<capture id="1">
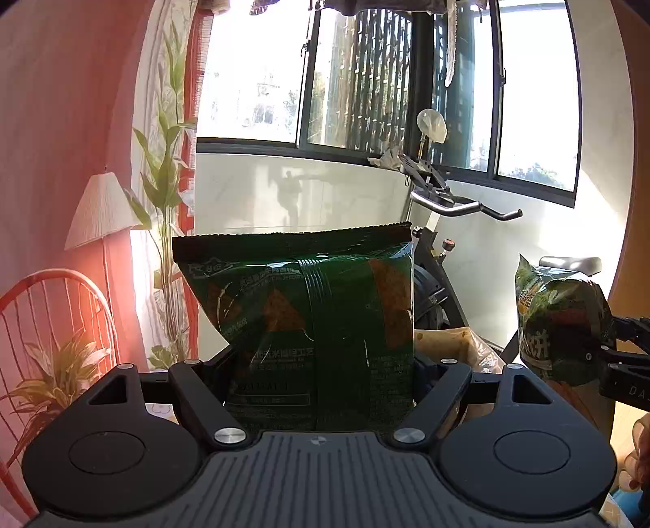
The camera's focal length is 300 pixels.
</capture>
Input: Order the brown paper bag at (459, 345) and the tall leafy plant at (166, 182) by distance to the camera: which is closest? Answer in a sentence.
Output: The closer one is the brown paper bag.
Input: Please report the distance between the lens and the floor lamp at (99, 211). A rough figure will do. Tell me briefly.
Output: Maybe 0.44 meters.
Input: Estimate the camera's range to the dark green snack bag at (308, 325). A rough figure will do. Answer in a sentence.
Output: Its depth is about 0.12 meters.
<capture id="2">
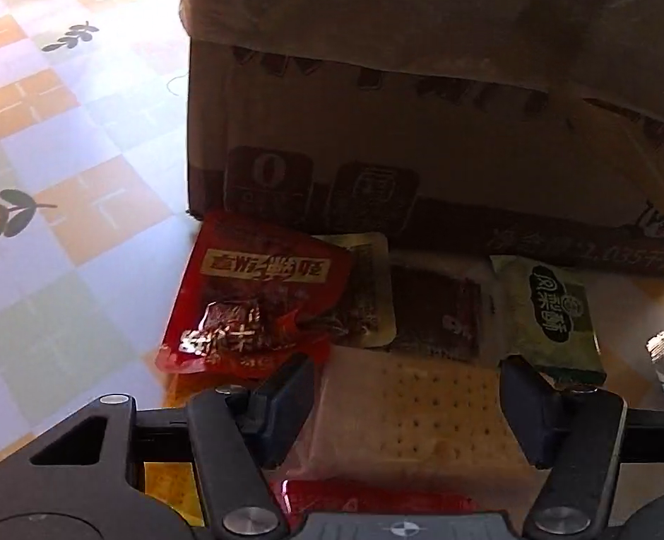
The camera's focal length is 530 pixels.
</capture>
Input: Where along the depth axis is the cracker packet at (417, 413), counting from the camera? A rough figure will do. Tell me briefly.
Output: Estimated at 0.19 meters.
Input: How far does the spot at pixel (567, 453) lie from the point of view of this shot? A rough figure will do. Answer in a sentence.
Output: It's about 0.07 meters away.
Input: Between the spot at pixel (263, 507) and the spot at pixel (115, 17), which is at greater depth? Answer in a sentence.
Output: It's the spot at pixel (115, 17).
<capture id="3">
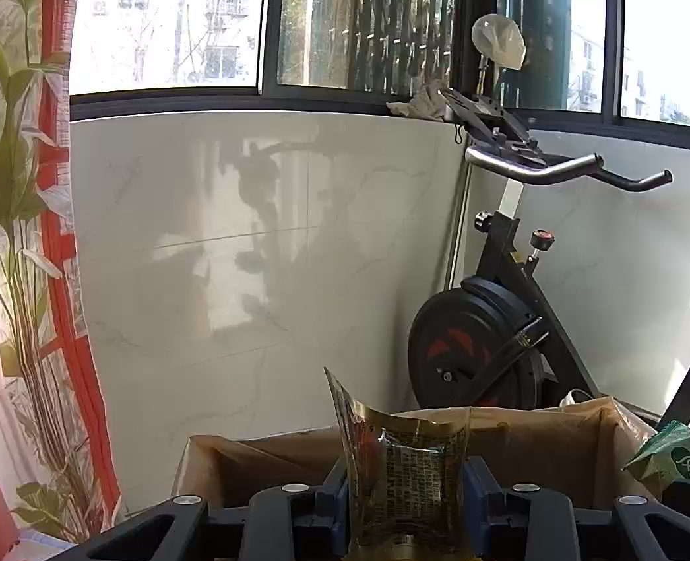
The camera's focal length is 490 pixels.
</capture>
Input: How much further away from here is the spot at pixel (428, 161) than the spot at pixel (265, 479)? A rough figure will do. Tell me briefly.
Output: Just about 1.19 meters.
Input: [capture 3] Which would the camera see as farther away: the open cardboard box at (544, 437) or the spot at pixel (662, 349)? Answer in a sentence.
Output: That would be the spot at pixel (662, 349).
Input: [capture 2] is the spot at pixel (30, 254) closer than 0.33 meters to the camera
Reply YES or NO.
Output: YES
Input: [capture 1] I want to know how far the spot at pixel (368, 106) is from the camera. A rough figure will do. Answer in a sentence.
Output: It's about 1.55 meters away.
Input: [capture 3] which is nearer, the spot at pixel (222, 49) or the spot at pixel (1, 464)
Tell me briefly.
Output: The spot at pixel (1, 464), by the look of it.
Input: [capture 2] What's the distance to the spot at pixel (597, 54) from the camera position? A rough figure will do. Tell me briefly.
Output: Depth: 0.16 meters.
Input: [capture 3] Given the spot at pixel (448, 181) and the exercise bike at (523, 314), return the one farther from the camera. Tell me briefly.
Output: Looks like the spot at pixel (448, 181).
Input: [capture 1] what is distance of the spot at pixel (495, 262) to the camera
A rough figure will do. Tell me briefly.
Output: Depth: 1.23 meters.
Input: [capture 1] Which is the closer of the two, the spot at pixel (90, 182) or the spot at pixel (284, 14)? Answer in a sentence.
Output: The spot at pixel (90, 182) is closest.
